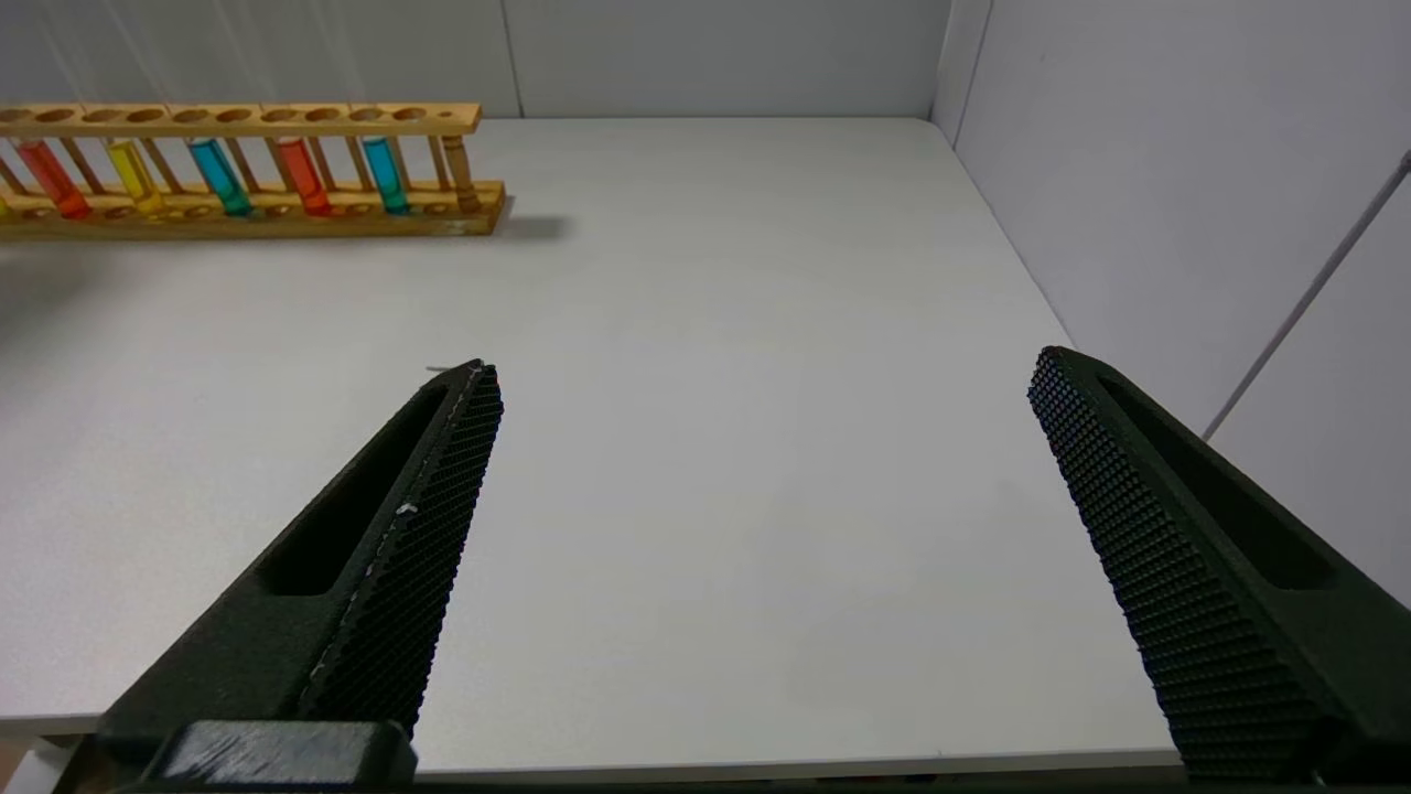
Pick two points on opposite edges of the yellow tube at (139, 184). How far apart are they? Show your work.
True span ≈ 5.5 cm
Endpoints: (118, 143), (154, 213)
Apparent span = √((154 - 118)² + (213 - 143)²) = 79 px
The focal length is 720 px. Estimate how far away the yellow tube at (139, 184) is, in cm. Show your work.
Distance = focal length × true span / apparent span = 720 × 5.5 / 79 = 50.1 cm
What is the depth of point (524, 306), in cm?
49.9
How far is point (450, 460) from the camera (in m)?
0.10
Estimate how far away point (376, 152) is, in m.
0.54
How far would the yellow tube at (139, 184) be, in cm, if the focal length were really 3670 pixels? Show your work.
Distance = focal length × true span / apparent span = 3670 × 5.5 / 79 = 255.5 cm
